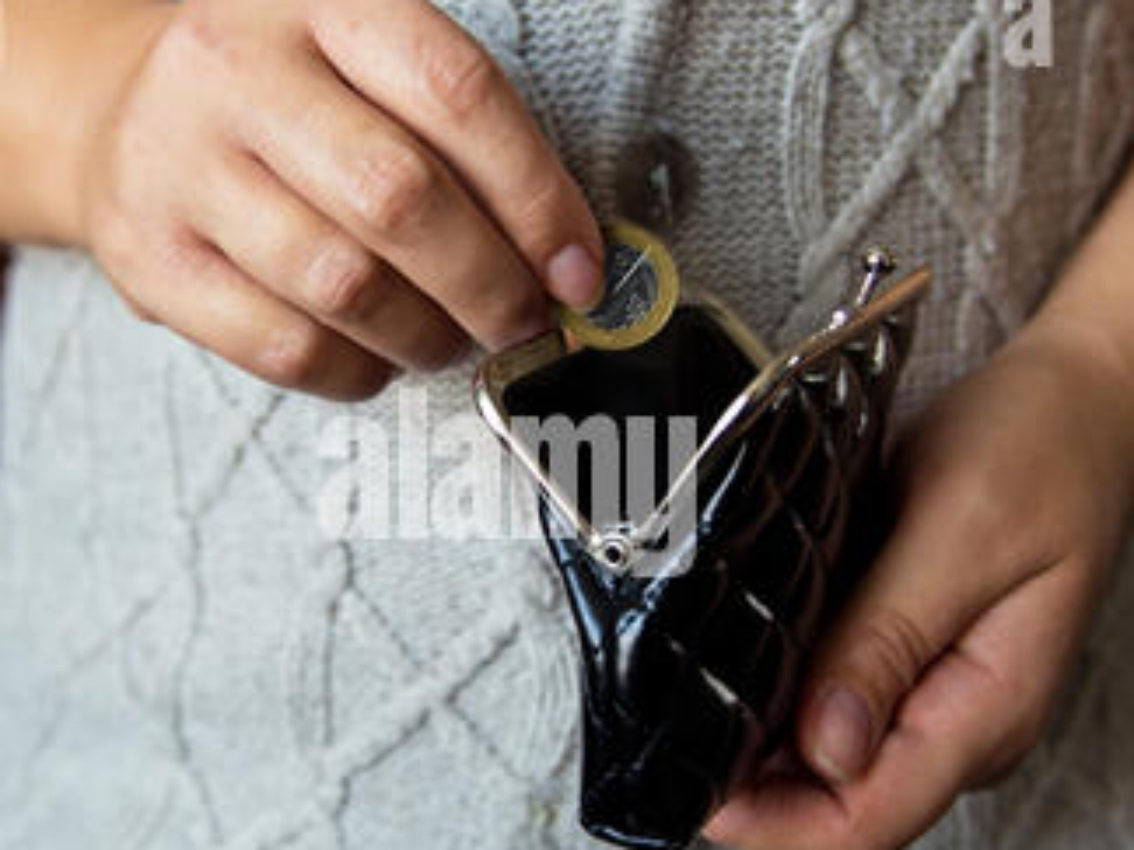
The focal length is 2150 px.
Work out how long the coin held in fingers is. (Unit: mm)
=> Approximately 23 mm.
